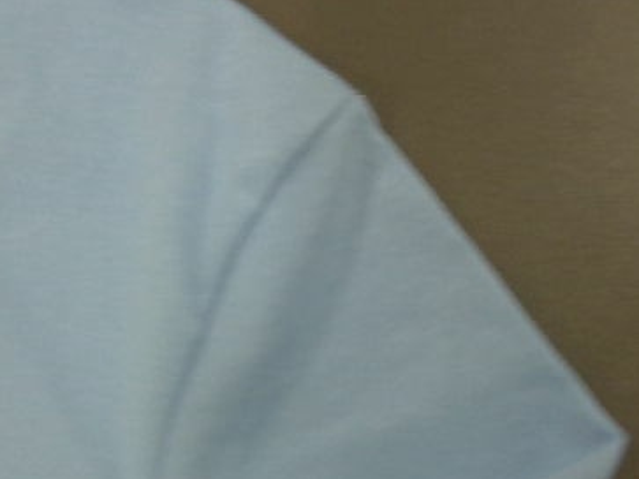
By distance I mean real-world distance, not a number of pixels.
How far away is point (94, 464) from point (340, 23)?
148 millimetres

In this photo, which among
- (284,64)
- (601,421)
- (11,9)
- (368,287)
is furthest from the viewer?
(11,9)

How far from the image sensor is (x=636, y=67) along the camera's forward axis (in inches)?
9.04

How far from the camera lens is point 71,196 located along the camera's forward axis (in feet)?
0.815

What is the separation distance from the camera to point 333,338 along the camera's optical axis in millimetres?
221

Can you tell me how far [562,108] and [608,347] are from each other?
69 millimetres

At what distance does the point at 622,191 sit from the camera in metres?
0.220

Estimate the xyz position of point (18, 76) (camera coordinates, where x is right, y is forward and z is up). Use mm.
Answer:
(-97, 265, 52)

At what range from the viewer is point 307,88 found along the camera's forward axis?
0.802 feet

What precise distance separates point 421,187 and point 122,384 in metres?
0.101

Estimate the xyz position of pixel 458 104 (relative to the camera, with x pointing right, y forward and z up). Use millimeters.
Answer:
(40, 236, 39)

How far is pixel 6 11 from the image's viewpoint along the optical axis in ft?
0.897

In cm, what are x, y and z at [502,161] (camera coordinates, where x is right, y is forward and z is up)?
(5.1, 22.8, 2.2)

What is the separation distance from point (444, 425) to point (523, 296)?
4.0 centimetres

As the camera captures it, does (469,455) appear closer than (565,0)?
Yes

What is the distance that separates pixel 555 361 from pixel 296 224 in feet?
0.262

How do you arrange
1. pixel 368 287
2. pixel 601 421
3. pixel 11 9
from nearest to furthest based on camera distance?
pixel 601 421
pixel 368 287
pixel 11 9

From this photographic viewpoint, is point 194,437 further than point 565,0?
No

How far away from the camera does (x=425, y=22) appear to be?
24.6 cm

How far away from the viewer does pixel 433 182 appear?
230 millimetres

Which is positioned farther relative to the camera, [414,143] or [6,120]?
[6,120]

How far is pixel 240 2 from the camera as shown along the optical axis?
260 mm

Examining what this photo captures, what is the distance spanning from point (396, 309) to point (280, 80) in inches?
3.11
